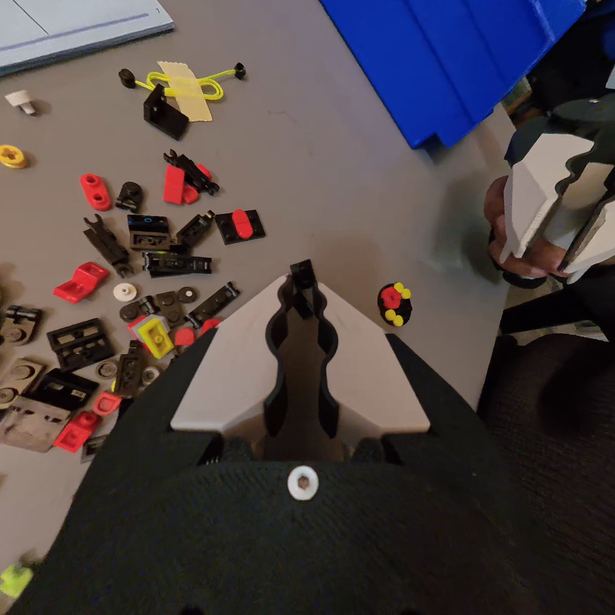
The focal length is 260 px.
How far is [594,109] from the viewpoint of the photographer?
155 millimetres

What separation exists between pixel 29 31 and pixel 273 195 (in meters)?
0.120

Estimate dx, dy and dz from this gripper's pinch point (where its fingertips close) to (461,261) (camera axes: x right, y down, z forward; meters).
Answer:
(0.150, -0.031, 0.099)

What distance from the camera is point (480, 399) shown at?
0.227 m

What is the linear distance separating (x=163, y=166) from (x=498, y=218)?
8.85 inches

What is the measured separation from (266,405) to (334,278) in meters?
0.117

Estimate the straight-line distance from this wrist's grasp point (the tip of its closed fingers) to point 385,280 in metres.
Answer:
0.074

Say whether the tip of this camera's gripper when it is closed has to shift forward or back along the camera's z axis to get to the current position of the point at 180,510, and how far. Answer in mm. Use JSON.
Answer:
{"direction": "back", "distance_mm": 106}

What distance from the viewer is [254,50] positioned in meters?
0.173

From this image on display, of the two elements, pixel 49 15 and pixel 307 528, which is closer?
pixel 307 528

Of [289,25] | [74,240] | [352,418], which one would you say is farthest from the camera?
[289,25]

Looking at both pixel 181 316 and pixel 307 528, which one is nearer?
pixel 307 528

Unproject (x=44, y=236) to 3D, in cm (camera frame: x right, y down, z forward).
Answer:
(-10.6, -2.8, 10.4)

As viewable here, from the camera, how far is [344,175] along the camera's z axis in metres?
0.194

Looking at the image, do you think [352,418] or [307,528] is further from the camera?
[352,418]

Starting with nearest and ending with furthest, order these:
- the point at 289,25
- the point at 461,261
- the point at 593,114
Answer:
the point at 593,114, the point at 289,25, the point at 461,261

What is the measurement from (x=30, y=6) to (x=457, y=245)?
1.023 feet

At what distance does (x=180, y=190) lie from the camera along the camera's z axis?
127mm

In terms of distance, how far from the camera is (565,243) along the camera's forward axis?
6.67 inches

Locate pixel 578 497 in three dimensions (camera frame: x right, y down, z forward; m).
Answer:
(0.167, 0.117, 0.159)

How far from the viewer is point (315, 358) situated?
0.506 feet

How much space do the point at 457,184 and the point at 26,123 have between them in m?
0.328

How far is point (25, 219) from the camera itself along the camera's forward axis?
0.333ft

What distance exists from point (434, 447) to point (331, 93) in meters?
0.247

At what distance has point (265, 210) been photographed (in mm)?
156

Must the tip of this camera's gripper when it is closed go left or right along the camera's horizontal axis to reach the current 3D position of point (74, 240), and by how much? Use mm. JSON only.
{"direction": "left", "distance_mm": 98}

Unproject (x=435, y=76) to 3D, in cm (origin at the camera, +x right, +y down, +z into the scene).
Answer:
(9.8, -17.7, 19.7)
